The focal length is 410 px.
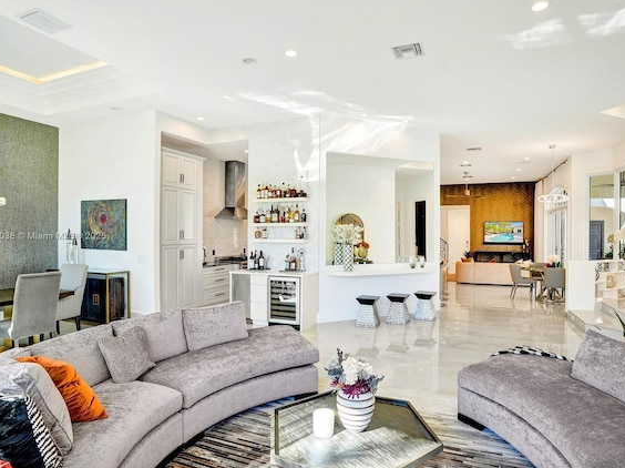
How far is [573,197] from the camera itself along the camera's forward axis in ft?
29.7

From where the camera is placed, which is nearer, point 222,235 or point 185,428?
point 185,428

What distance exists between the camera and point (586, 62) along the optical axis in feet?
14.1

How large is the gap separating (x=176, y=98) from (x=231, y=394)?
420cm

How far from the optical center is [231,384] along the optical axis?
9.76ft

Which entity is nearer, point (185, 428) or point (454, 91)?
point (185, 428)

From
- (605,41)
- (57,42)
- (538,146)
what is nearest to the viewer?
(605,41)

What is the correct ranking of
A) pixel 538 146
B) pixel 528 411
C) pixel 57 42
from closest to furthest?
pixel 528 411
pixel 57 42
pixel 538 146

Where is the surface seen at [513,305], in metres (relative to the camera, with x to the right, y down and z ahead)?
(4.14, 1.47, 8.30)

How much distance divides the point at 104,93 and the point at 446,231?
11400 millimetres

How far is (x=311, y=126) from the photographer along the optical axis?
6.46 m

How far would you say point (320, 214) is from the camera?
6.39m

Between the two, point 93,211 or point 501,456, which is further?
point 93,211

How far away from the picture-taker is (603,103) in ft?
18.4

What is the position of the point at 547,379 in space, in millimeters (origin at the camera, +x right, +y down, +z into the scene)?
(1551, 959, 2651)

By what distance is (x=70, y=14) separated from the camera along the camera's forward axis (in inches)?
137

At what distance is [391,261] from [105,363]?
5.89 metres

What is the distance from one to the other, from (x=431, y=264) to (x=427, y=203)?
1.20m

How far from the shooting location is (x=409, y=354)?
4784 millimetres

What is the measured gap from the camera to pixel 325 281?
21.3 ft

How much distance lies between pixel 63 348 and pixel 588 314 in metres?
7.28

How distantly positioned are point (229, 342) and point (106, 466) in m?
1.65

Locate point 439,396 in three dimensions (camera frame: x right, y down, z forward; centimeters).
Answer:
(110, 141, 351)
